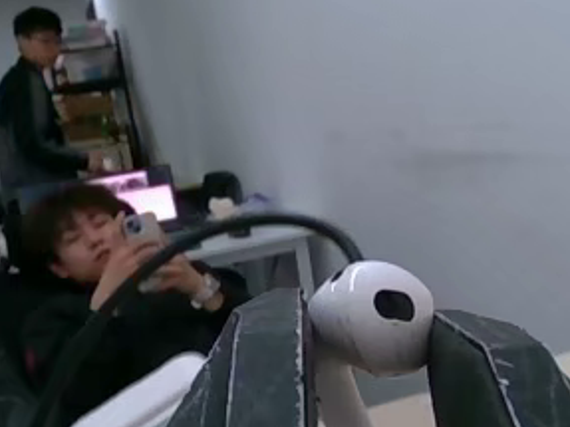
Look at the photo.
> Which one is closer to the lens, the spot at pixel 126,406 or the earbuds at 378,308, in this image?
Should be the earbuds at 378,308.
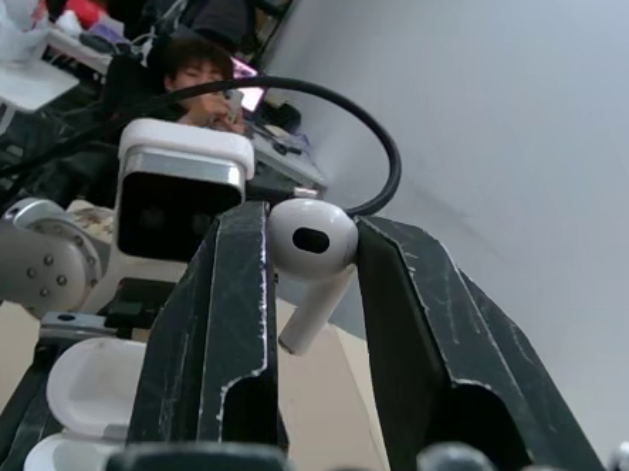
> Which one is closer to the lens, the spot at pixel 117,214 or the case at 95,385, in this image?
Should be the case at 95,385.
